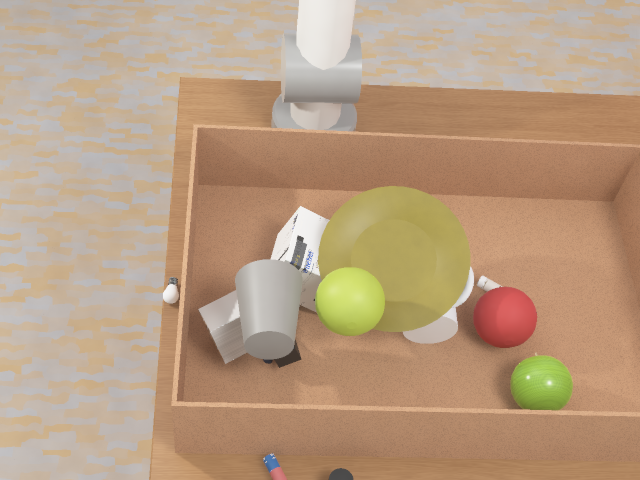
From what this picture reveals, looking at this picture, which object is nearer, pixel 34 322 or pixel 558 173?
pixel 558 173

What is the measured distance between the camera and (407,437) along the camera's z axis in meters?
1.10

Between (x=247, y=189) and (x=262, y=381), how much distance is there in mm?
298

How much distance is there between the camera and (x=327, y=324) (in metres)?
1.12

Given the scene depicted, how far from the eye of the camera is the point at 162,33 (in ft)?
8.32

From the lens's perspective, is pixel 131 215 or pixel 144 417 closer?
pixel 144 417

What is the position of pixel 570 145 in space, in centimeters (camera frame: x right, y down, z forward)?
(33.3, -12.6, 130.3)

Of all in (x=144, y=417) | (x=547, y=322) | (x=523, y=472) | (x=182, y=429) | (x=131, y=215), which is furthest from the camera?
(x=131, y=215)

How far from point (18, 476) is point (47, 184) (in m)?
0.69

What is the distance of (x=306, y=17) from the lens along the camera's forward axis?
1.25 metres

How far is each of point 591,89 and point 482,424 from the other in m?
1.67

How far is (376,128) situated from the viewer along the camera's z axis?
1.45 meters

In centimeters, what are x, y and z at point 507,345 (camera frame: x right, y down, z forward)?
(23.1, 13.0, 120.9)

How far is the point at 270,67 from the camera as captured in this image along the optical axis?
2496 mm

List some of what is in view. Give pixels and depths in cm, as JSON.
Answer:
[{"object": "cup", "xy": [268, 307], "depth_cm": 107.9}, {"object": "bulb", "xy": [171, 291], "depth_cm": 123.0}]

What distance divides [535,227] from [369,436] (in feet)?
1.41

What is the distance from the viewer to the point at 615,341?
49.73 inches

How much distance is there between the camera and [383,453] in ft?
3.73
